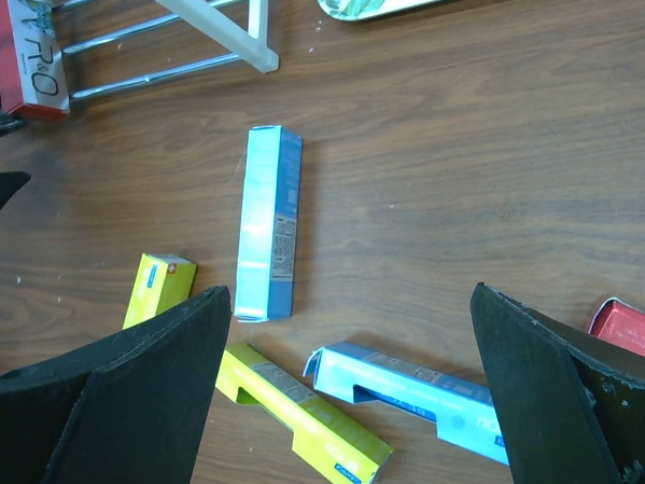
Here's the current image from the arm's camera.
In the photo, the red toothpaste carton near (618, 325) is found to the right of the gripper.
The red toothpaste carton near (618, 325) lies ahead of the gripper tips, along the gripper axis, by 31 mm.
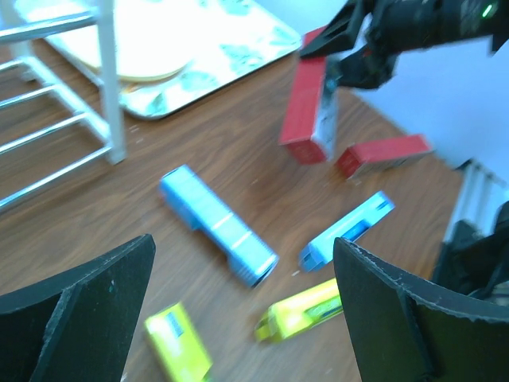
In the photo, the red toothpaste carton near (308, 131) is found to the right of the gripper.
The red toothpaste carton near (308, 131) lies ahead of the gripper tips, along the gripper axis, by 184 mm.
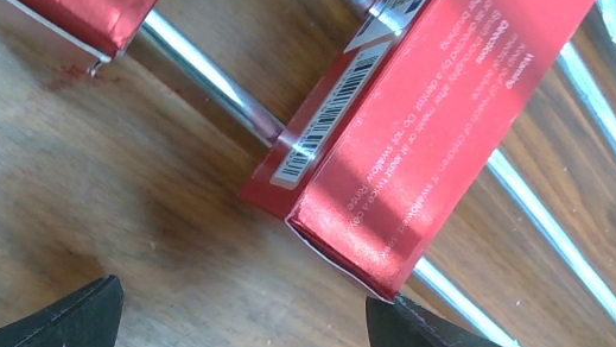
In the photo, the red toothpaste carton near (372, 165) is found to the right of the gripper.
